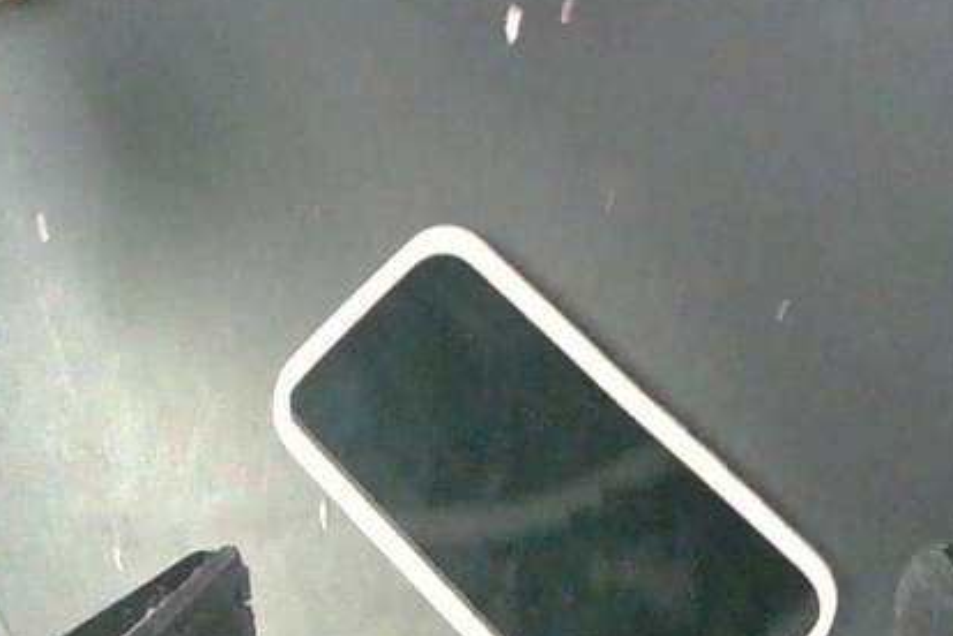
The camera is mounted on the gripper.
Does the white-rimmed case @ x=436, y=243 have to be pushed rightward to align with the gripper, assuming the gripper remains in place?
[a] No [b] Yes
[b]
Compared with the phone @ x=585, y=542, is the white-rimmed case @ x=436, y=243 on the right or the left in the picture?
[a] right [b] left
[b]
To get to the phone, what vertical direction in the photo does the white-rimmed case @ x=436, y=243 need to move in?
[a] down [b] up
[a]
